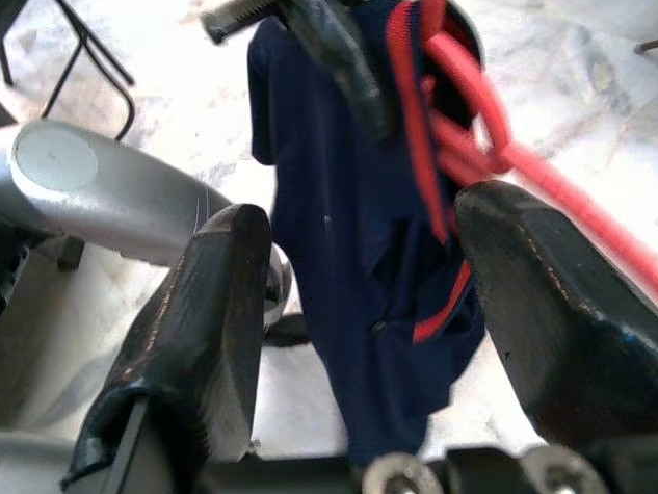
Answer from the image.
How far is point <576, 112> from where the picture was taken (m)? Roughly is fine. Just the number. 0.85
How far is point <536, 231> from where the picture was taken (m)? Roughly is fine. Just the number. 0.07
How far is point <495, 330> from where the picture was taken (m)? Roughly is fine. Just the number. 0.08
How far is point <654, 58> from where the picture was taken (m)? Roughly is fine. Just the number. 0.86
How far is point <349, 39> from where the picture was taken (m)? Roughly is fine. Just the number. 0.19
How far is point <654, 120> from where the picture was taken (m)? Roughly is fine. Just the number. 0.83
